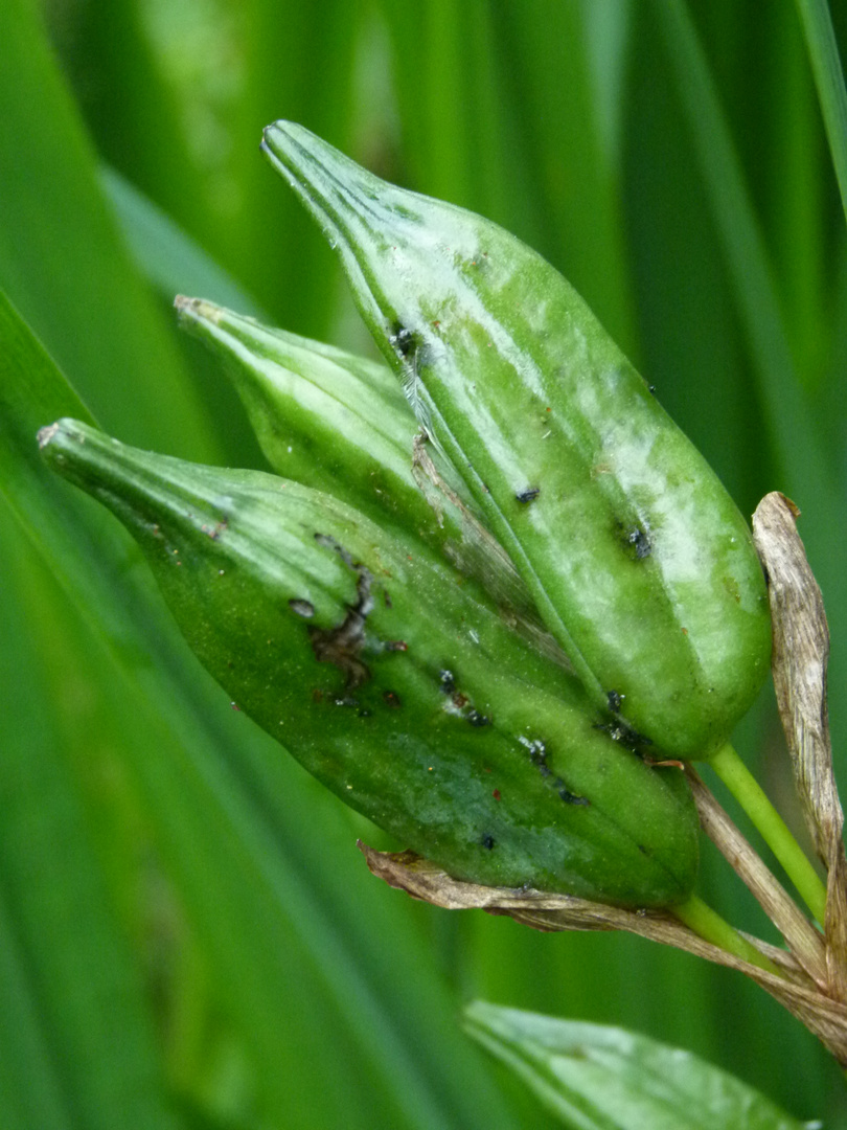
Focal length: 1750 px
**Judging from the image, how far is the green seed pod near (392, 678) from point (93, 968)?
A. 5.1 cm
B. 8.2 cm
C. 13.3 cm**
A

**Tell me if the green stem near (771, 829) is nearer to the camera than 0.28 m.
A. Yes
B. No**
A

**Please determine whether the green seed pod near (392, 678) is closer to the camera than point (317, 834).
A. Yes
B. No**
A

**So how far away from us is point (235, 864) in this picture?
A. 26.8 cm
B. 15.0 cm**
B

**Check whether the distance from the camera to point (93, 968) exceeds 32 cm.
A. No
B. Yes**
A

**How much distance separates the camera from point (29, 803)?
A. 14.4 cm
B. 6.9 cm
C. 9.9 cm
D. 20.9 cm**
A

